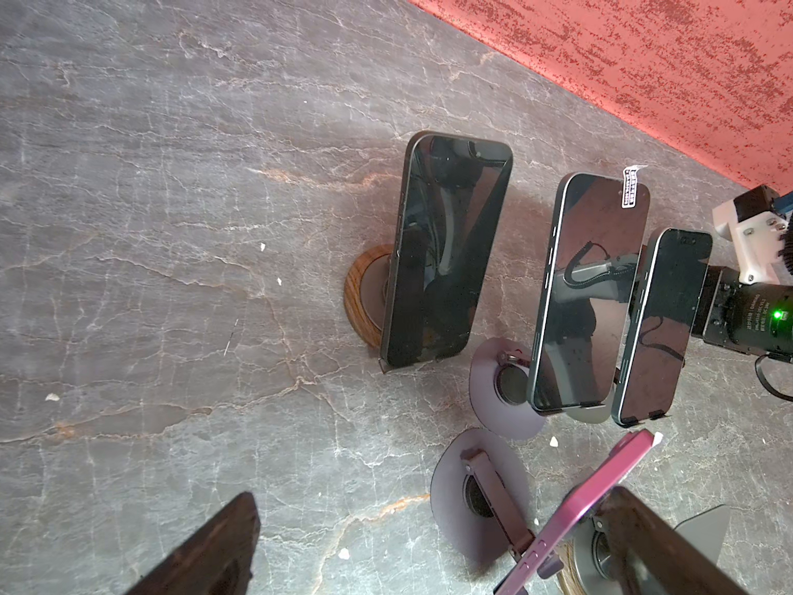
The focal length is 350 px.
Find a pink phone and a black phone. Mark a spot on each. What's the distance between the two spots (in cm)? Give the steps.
Pink phone: at (638, 442), depth ≈ 16.4 cm
Black phone: at (454, 178), depth ≈ 20.4 cm
Offset in the image plane ≈ 15.4 cm
Depth offset = 20.4 - 16.4 = 4.0 cm
Total distance = sqrt(offset in the image plane^2 + depth offset^2) = sqrt(15.4^2 + 4.0^2) = 15.9 cm
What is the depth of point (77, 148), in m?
0.243
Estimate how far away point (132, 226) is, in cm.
24.1
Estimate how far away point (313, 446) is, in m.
0.241
